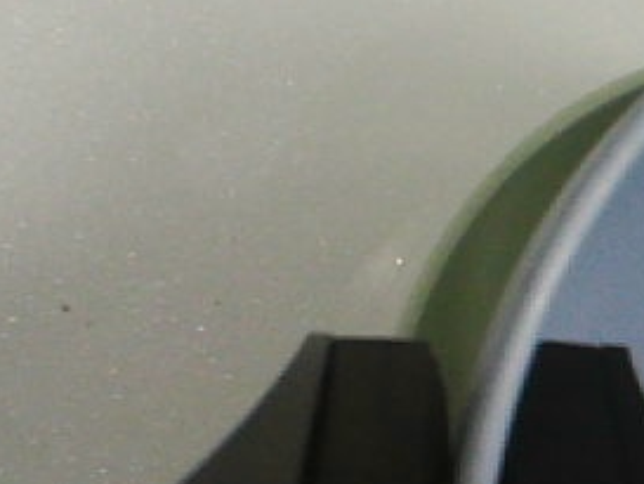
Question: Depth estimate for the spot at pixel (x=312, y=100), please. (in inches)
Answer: 9.1

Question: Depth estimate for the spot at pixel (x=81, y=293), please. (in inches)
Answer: 8.9

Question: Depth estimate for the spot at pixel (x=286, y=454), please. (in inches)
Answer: 3.7

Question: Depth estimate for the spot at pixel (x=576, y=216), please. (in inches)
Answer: 4.7

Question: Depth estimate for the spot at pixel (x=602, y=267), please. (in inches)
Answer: 5.4

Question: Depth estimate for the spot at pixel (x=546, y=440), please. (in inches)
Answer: 3.9

